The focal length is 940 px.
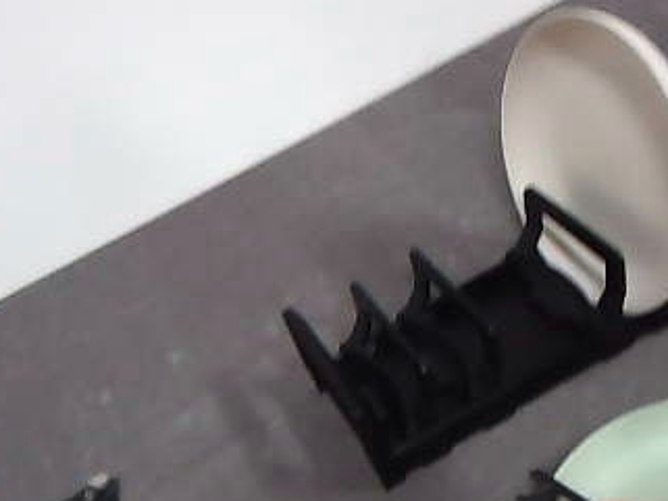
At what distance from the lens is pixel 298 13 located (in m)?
0.88

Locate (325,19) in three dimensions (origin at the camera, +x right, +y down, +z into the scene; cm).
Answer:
(-0.8, -21.3, 89.1)

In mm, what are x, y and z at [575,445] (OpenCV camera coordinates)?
(153, 124, 595)

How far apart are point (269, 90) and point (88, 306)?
0.26 m

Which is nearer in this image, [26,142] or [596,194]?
[596,194]

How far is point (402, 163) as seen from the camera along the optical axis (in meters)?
0.87

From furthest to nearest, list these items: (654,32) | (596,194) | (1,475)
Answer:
(654,32)
(1,475)
(596,194)

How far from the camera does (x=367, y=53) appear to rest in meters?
0.93

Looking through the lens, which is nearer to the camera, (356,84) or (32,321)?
(32,321)

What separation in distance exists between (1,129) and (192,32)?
0.605 feet

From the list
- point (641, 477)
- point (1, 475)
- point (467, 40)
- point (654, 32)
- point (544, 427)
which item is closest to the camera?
point (641, 477)

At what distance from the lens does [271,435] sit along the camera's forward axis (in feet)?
2.20

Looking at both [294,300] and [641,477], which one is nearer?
[641,477]

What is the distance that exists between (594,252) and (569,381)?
0.09m

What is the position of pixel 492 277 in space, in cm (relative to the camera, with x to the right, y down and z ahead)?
(11.7, 2.0, 70.3)

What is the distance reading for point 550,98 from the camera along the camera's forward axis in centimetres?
66.6

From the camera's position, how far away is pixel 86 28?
0.80 m

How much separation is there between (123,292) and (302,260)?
0.553 ft

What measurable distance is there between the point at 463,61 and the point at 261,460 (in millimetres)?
492

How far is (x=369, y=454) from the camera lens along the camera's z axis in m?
0.60

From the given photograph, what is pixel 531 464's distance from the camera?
593 millimetres

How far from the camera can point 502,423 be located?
623mm

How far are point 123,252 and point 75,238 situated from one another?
0.156 ft
